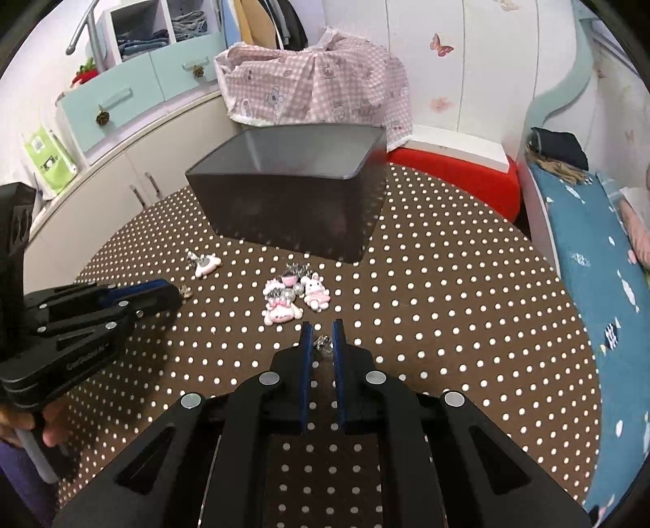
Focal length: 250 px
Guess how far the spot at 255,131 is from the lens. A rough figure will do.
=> About 0.22 metres.
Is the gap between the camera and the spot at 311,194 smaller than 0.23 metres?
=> Yes
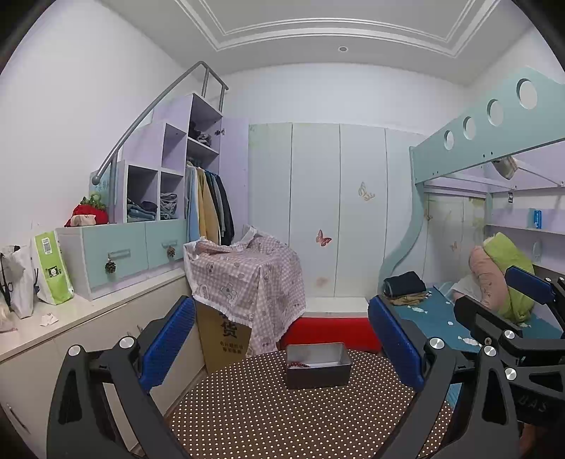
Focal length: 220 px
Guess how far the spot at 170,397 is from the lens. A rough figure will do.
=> About 0.86 metres.
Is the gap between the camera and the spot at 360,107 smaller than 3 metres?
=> Yes
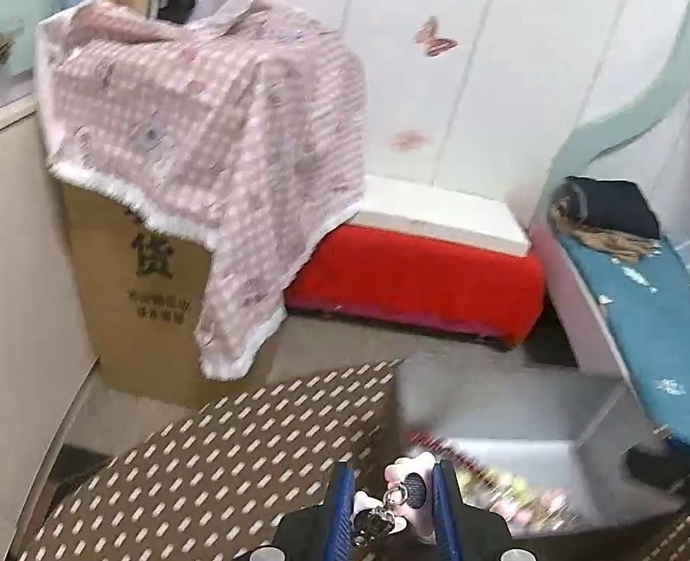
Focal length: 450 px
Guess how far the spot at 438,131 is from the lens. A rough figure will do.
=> About 1.41 metres.
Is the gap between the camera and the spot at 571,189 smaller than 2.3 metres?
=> Yes
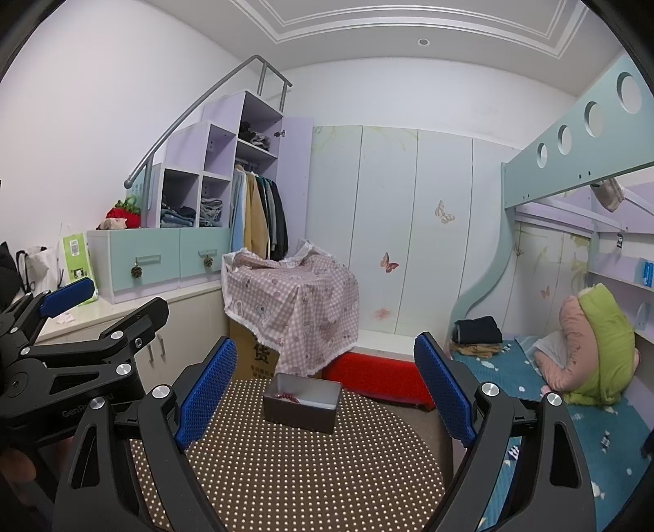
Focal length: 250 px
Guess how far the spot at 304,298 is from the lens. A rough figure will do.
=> About 1.14 metres.
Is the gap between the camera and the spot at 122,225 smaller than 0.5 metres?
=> No
